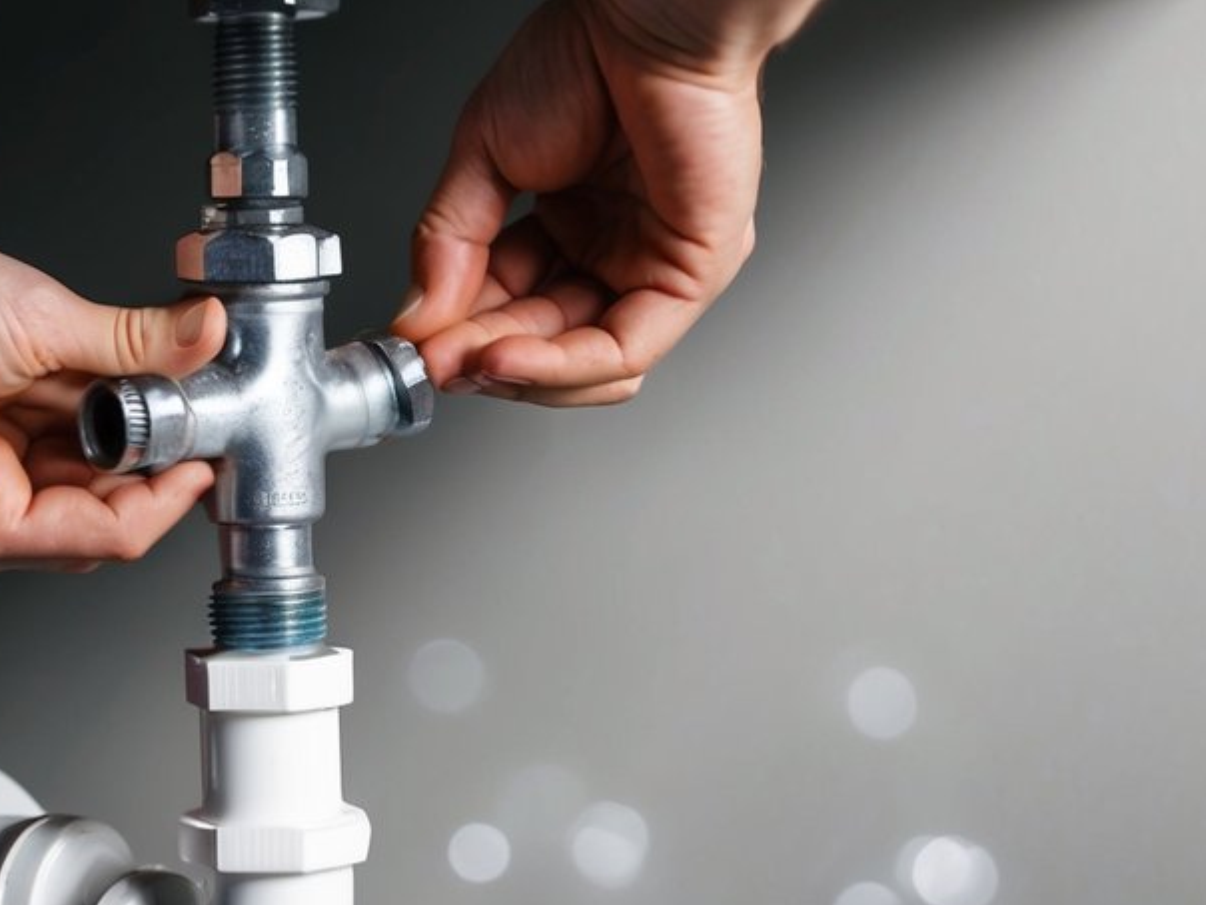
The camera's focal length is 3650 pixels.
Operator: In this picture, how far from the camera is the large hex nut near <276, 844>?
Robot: 1.13 m
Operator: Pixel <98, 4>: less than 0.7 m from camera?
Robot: no
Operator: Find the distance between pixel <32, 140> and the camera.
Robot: 1.52 m
